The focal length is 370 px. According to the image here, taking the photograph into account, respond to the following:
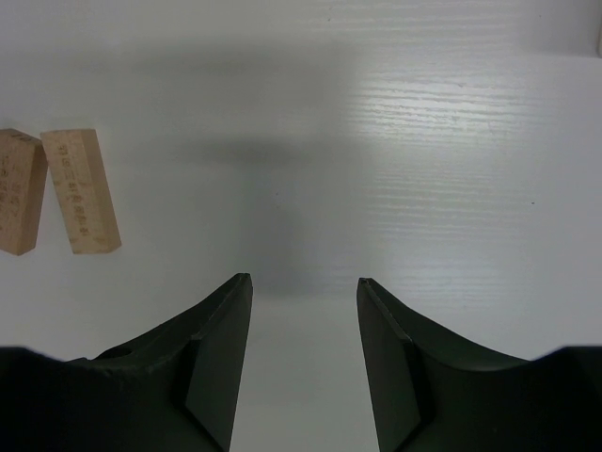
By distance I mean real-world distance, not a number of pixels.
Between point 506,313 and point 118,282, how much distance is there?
259mm

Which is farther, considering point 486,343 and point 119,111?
point 486,343

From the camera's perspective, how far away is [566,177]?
0.687 feet

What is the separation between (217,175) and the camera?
22.1cm

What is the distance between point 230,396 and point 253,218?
131 mm

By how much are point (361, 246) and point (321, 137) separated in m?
0.070

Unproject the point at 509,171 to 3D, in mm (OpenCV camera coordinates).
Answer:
(115, -34, 210)

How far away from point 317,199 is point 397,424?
15.5 centimetres

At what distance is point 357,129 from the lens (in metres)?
0.208

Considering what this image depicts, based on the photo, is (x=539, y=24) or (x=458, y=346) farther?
(x=539, y=24)

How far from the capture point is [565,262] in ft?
0.740

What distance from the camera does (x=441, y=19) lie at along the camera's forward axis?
18.8cm

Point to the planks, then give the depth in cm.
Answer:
[79,190], 21.5 cm

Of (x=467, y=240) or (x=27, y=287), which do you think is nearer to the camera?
(x=467, y=240)

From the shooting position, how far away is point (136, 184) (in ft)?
0.740

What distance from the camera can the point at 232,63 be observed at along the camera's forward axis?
0.657 feet

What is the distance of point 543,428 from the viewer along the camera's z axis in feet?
0.122

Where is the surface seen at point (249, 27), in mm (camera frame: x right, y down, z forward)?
(-31, -107, 194)
